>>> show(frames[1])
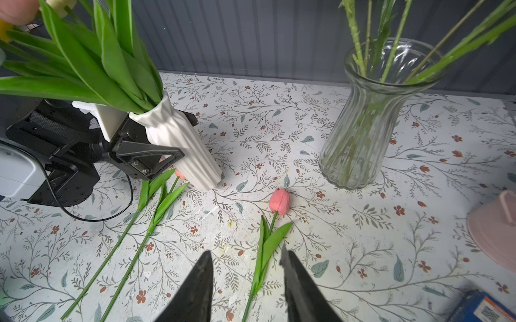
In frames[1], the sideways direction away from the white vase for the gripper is right.
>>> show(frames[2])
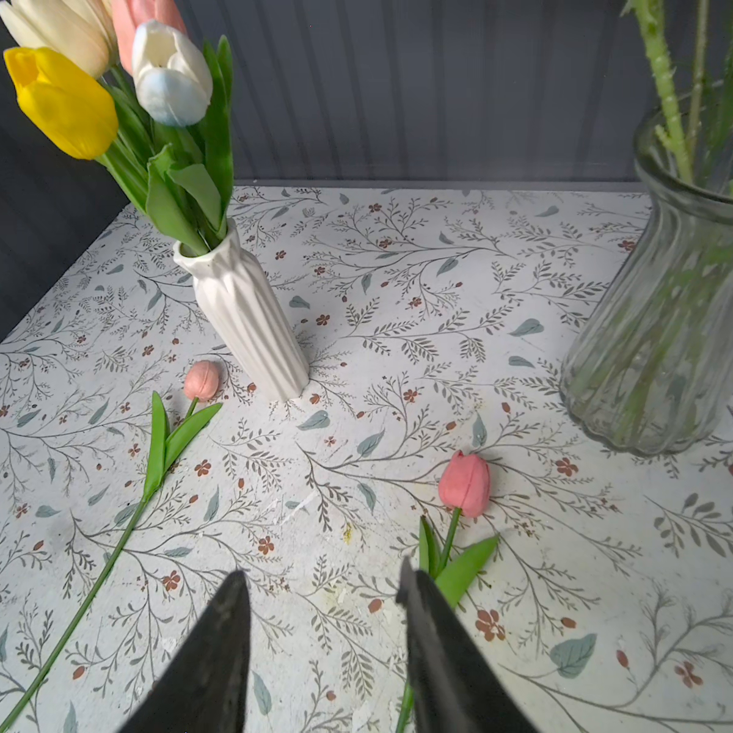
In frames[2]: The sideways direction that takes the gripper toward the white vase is left.
